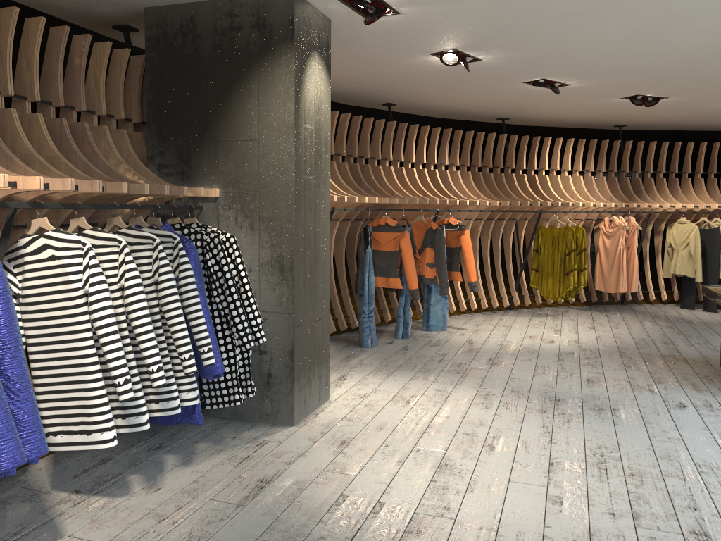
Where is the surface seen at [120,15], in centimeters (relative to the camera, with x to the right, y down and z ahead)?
(-170, -173, 441)

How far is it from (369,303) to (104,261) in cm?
372

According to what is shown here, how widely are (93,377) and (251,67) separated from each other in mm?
2184

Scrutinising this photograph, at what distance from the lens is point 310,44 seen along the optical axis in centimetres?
414

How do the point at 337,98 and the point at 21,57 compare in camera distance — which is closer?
the point at 21,57

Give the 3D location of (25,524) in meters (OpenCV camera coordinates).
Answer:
(-1.50, 1.19, 2.80)

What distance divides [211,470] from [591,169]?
7.81 metres

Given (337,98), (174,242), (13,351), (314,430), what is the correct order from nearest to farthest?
1. (13,351)
2. (174,242)
3. (314,430)
4. (337,98)

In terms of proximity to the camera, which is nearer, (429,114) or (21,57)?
(21,57)

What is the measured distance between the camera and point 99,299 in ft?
9.13

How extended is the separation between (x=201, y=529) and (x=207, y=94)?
2.68m

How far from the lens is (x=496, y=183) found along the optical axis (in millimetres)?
8938

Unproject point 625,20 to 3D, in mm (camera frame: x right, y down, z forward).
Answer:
(1885, -1698, 4439)

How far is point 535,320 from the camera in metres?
8.22

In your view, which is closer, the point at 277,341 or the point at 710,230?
the point at 277,341

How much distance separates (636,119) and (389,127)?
13.0 feet

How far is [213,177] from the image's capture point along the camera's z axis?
13.6ft

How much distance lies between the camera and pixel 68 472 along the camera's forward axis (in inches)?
132

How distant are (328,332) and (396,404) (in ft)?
2.38

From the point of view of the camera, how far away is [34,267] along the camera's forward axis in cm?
290

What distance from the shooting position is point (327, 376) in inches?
182

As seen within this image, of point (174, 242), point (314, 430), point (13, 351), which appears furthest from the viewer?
point (314, 430)

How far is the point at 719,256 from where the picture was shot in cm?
890
